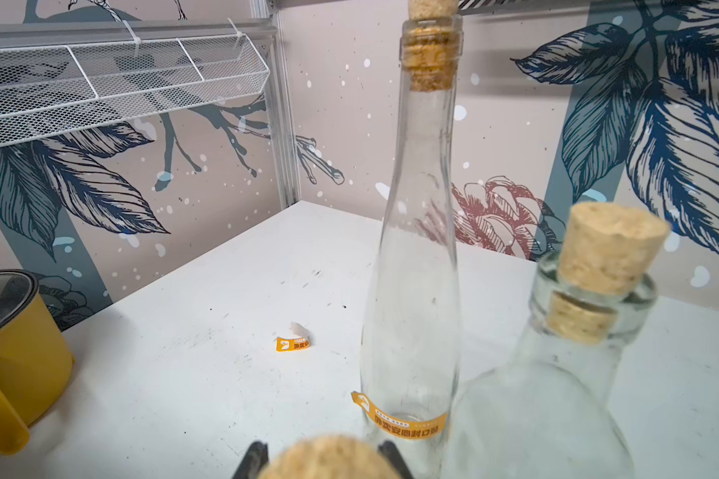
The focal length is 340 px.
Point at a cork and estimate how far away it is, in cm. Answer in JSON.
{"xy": [615, 236], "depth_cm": 8.8}
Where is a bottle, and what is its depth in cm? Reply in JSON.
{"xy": [537, 478], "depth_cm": 12.1}
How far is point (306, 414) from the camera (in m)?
0.370
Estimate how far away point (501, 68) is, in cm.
51.6
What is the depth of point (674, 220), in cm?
46.1
